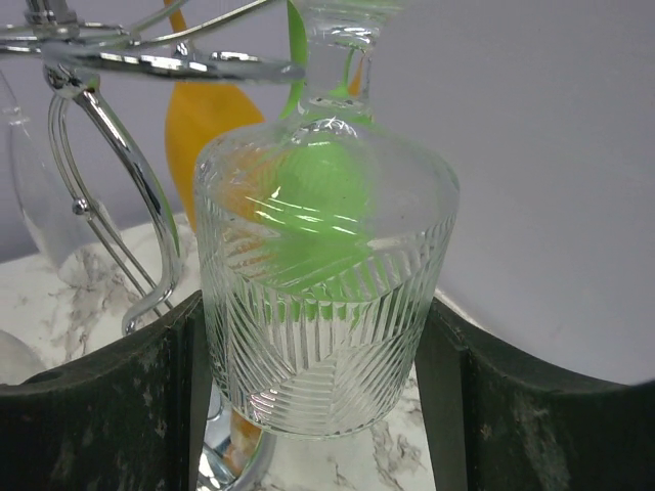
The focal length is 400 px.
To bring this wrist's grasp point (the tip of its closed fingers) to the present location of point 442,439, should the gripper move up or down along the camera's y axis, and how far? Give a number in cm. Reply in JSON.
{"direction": "down", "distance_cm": 2.7}

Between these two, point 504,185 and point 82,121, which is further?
point 82,121

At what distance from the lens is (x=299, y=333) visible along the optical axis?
0.088m

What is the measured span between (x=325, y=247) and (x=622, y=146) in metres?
0.312

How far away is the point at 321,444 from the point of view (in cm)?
35.4

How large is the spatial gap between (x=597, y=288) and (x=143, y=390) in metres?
0.378

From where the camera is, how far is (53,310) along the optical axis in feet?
1.484

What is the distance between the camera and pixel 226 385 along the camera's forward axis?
115 mm

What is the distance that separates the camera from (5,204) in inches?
20.35

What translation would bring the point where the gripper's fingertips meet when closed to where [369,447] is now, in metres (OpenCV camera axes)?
(0.041, 0.157, 0.205)

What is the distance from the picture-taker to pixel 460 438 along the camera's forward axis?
0.083 meters

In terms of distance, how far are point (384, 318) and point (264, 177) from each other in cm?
4.1

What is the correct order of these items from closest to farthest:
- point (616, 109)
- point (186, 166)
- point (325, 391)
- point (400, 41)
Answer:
point (325, 391) → point (186, 166) → point (616, 109) → point (400, 41)

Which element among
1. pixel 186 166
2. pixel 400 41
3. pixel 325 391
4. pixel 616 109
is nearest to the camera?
pixel 325 391

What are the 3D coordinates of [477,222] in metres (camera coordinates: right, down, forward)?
(0.159, -0.028, 0.434)

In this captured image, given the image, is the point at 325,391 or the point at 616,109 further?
the point at 616,109

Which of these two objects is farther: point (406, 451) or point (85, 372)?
point (406, 451)

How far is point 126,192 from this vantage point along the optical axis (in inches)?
23.64

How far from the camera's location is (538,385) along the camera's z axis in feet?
0.204

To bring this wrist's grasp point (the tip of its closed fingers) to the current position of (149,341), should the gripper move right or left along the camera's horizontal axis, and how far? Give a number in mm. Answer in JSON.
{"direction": "left", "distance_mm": 37}

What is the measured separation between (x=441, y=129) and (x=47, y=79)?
1.199 ft

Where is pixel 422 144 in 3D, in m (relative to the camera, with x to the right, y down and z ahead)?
(0.105, -0.119, 0.461)

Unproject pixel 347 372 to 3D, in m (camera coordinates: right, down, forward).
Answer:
(0.004, 0.030, 0.096)

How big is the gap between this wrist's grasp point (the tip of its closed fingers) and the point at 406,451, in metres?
0.270

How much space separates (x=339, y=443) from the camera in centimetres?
35.6

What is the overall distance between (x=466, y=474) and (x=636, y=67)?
311 millimetres
